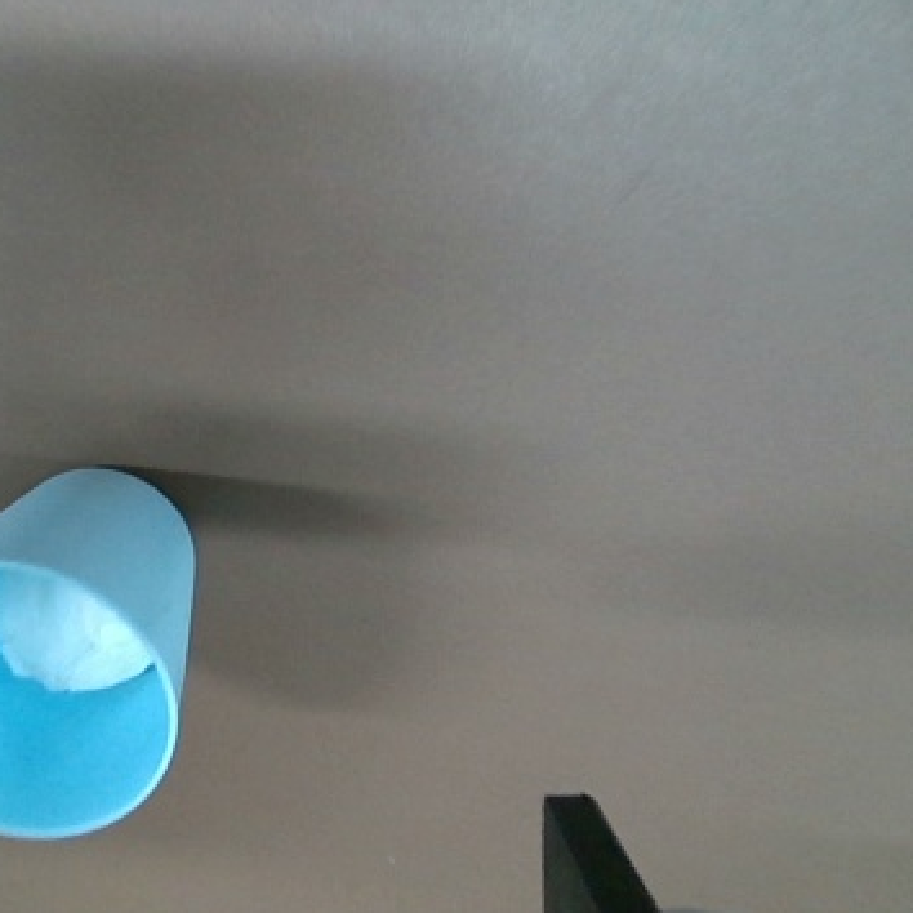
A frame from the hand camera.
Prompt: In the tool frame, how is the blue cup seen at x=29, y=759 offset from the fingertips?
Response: Left: 0.067 m, then down: 0.038 m, then forward: 0.105 m

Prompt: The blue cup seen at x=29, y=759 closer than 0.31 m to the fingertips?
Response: Yes

